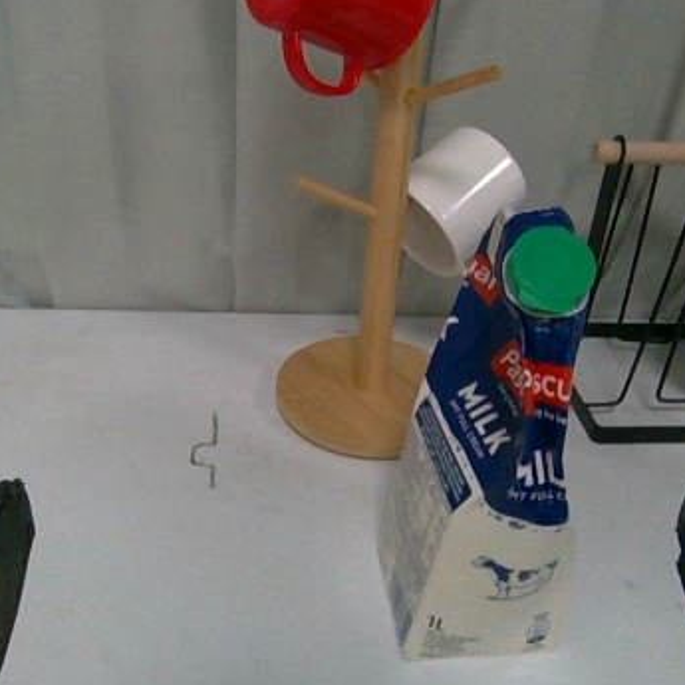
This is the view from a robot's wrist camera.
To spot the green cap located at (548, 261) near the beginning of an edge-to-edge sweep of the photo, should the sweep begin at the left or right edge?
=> Right.
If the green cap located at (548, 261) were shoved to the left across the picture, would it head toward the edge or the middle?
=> The middle.
